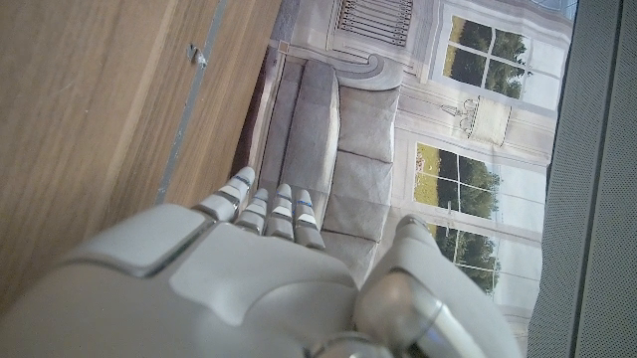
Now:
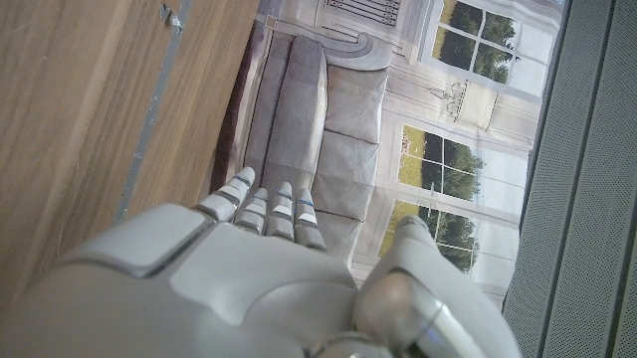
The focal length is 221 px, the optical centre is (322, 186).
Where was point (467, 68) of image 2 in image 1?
[479, 84]
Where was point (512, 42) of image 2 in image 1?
[523, 57]
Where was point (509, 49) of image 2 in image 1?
[520, 64]
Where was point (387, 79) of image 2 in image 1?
[399, 98]
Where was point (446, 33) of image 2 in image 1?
[456, 51]
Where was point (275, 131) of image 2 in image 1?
[289, 153]
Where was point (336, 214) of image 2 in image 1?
[351, 235]
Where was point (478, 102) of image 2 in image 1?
[491, 118]
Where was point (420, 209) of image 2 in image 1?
[438, 228]
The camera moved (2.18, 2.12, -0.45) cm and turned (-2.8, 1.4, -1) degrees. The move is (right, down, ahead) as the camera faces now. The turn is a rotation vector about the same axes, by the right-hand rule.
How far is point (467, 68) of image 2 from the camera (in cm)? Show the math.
Match in image 1: (479, 84)
Lens distortion: small, but non-square pixels can throw off triangulation
Depth ≈ 62.9 cm
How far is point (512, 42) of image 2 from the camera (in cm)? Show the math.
Match in image 1: (523, 57)
Lens distortion: small, but non-square pixels can throw off triangulation
Depth ≈ 64.0 cm
